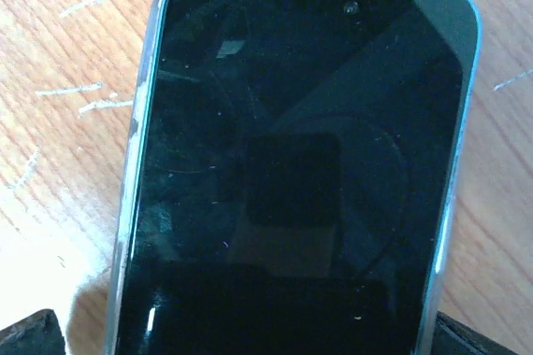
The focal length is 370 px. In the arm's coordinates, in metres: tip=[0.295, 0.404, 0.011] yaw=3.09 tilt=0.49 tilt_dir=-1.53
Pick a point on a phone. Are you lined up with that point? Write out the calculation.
Phone: pixel (296, 130)
Spot straight below the gripper: (239, 325)
Gap right in the image ~ 0.014 m
Gap up in the image ~ 0.050 m
Image right, in the arm's axes = (cos(yaw), sin(yaw)) = (cos(3.09), sin(3.09)) = (-0.999, 0.052)
Image up, in the arm's axes = (-sin(yaw), cos(yaw)) = (-0.052, -0.999)
Move = gap right * image right + gap up * image up = 0.014 * (-0.999, 0.052) + 0.050 * (-0.052, -0.999) = (-0.017, -0.049) m
Goal = tip + move = (0.295, 0.404) + (-0.017, -0.049) = (0.278, 0.355) m
Length of the move = sqrt((-0.017)**2 + (-0.049)**2) = 0.052 m
Lined up (within 0.02 m)? 0.052 >= 0.02, so no
